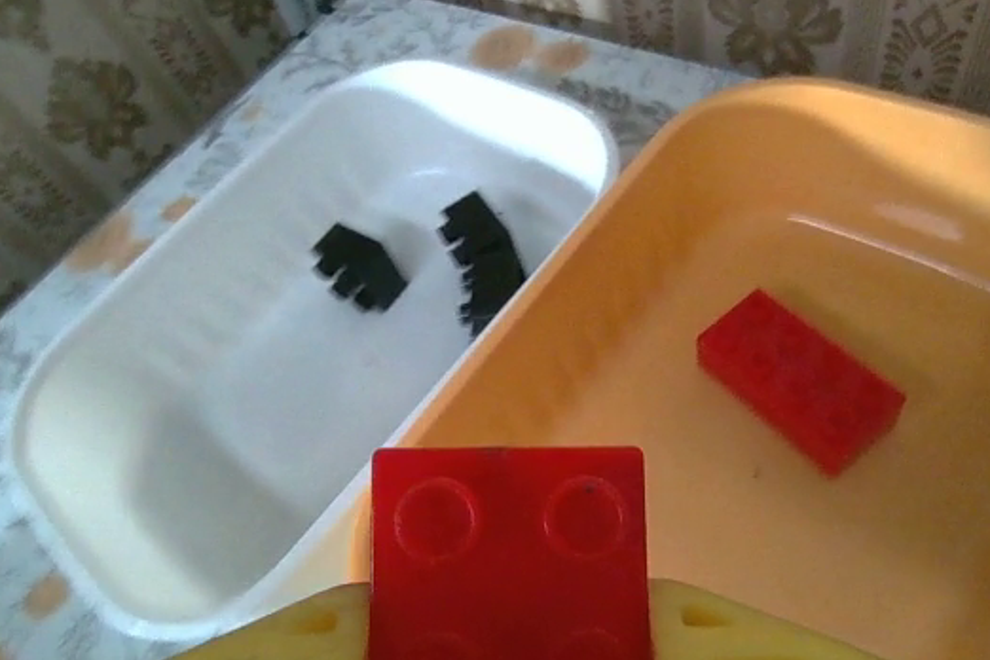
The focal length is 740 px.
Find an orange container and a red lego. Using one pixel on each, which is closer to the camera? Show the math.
Orange container: at (928, 232), depth ≈ 26.9 cm
Red lego: at (511, 634), depth ≈ 7.4 cm
Depths: 7.4 < 26.9
Answer: red lego
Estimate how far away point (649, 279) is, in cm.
28.4
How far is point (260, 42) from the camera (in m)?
0.566
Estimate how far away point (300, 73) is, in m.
0.479
